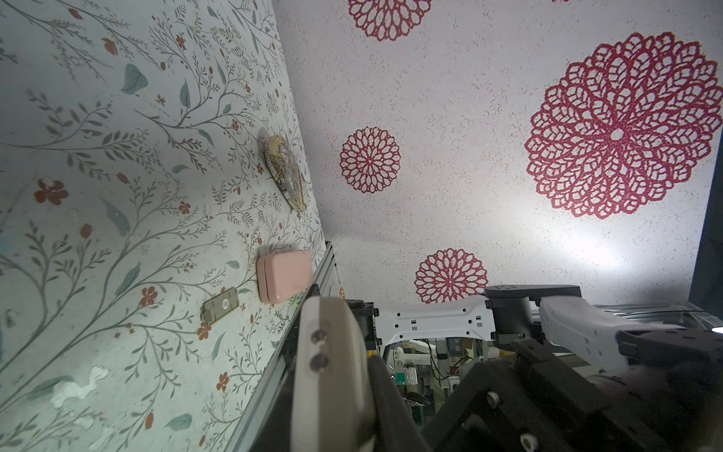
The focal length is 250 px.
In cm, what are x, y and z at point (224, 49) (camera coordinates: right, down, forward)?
(-17.0, -24.2, 37.6)

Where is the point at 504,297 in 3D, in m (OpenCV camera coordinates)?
(0.271, 0.113, 0.415)

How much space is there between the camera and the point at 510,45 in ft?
1.892

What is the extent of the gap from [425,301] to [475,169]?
0.405 metres

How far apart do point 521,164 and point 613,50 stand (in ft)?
0.859

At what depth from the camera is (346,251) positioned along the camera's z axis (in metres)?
0.807

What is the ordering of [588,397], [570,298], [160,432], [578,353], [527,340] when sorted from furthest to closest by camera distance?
[570,298], [578,353], [160,432], [527,340], [588,397]

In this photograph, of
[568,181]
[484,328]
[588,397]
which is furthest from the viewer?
[568,181]

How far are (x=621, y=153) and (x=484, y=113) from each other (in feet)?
1.076

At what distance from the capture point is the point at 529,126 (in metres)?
0.618

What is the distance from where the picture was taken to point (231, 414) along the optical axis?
29.0cm

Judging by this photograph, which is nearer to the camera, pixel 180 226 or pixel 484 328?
pixel 180 226

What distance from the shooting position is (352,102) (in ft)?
2.204

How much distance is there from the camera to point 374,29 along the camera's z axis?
2.013 feet

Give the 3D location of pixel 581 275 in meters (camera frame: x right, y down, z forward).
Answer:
(0.673, 0.136, 0.703)

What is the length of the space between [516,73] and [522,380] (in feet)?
2.232

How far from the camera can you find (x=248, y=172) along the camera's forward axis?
394 millimetres

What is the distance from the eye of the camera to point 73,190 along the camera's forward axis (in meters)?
0.175

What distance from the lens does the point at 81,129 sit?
0.606 feet

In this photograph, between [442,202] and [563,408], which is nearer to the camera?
[563,408]

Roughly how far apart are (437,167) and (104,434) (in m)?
0.721

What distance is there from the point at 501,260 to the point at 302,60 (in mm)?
758

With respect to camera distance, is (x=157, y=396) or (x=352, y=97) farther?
(x=352, y=97)
